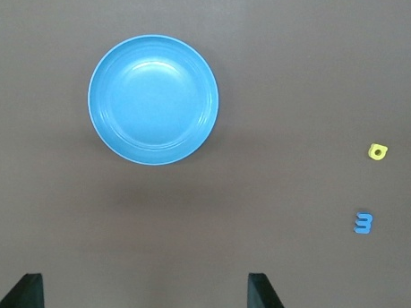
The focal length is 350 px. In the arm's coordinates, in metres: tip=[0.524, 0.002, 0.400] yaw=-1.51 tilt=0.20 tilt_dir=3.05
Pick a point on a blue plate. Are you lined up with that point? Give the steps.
Blue plate: pixel (152, 99)
Where the gripper would land: (169, 118)
Error right in the image: about -0.025 m
Error up in the image: about 0.031 m
Image right, in the arm's axes = (cos(yaw), sin(yaw)) = (cos(-1.51), sin(-1.51)) = (0.061, -0.998)
Image up, in the arm's axes = (-sin(yaw), cos(yaw)) = (0.998, 0.061)
Move = error right * image right + error up * image up = -0.025 * (0.061, -0.998) + 0.031 * (0.998, 0.061) = (0.029, 0.027) m
Goal = tip + move = (0.524, 0.002) + (0.029, 0.027) = (0.553, 0.029) m
Distance to move = sqrt(0.029^2 + 0.027^2) = 0.040 m
Lined up (within 0.02 m)? 0.040 >= 0.02, so no
